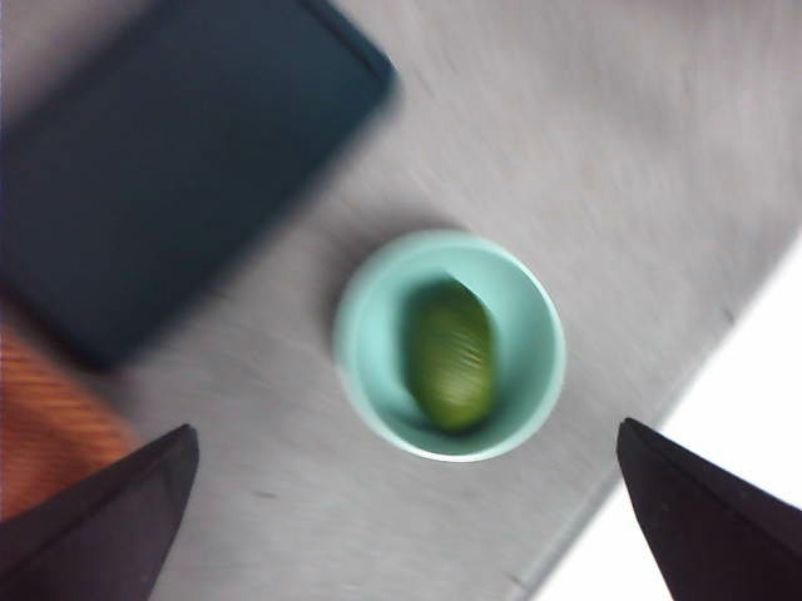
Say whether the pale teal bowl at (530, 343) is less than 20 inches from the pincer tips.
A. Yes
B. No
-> A
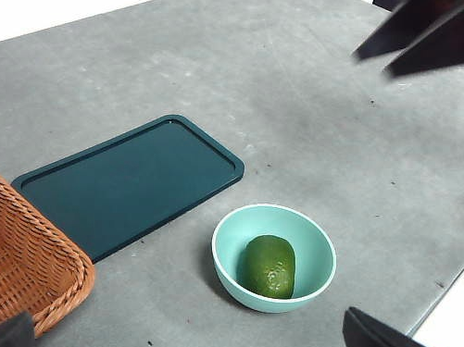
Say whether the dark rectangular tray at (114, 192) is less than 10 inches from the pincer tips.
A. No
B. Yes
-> A
